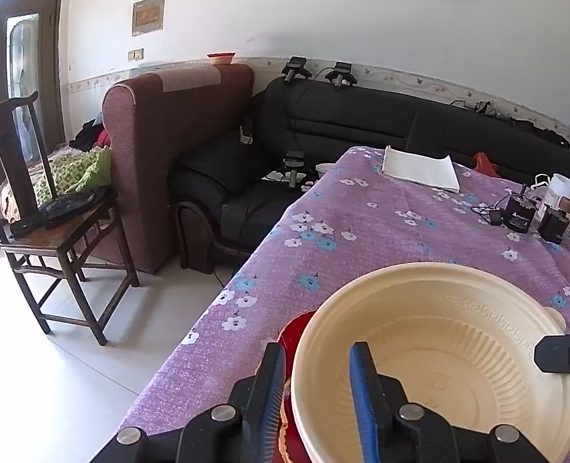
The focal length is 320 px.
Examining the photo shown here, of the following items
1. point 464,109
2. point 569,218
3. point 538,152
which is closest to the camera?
point 569,218

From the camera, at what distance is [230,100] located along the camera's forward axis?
5.312 ft

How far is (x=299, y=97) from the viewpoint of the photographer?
1583mm

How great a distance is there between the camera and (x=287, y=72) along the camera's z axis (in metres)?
1.638

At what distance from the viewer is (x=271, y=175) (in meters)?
1.507

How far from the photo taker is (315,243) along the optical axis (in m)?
0.377

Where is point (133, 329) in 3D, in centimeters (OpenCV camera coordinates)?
(-65.5, 39.3, 119.5)

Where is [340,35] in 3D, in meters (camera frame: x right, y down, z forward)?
(0.283, -1.141, 1.561)

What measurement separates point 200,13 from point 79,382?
2.177 meters

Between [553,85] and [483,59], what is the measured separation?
47.2cm

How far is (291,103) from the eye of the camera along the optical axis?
62.85 inches

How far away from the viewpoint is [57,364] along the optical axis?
989 millimetres

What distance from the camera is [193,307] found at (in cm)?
133.1

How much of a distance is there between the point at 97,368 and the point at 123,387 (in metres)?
0.161

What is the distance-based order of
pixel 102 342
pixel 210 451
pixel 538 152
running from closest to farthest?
pixel 210 451 < pixel 102 342 < pixel 538 152

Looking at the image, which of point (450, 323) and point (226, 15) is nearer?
point (450, 323)

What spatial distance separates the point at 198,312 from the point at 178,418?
1.186m

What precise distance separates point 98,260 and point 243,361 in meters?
1.575

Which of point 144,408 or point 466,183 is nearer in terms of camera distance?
point 144,408

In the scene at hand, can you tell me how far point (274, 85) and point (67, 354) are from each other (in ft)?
5.467

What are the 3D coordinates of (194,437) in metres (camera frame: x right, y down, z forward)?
(-0.024, 0.050, 0.064)

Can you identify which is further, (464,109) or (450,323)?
(464,109)

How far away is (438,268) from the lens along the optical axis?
0.565 ft
